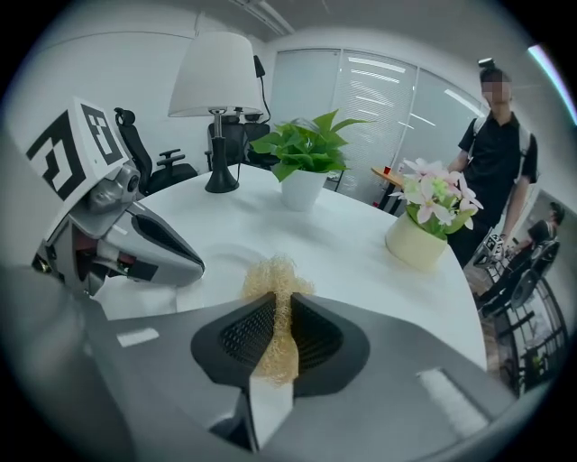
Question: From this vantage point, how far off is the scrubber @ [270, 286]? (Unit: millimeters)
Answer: 115 mm.

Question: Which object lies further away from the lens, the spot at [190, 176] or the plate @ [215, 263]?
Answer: The spot at [190, 176].

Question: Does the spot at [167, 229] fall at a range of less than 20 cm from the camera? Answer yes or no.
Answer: Yes.

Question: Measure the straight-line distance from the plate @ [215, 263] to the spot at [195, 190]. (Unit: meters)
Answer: 0.265 m.

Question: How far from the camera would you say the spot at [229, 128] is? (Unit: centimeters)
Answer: 158.2 cm.

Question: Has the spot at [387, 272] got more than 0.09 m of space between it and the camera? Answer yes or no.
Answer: Yes.

